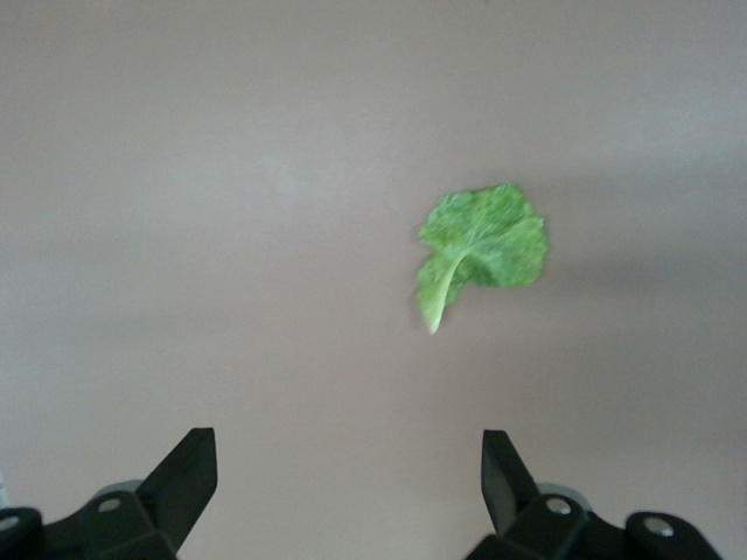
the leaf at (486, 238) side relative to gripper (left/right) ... right
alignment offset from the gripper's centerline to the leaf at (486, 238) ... right: 124 millimetres, then up: 83 millimetres
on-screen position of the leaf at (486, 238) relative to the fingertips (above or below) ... above
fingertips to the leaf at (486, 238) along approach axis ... 320 millimetres
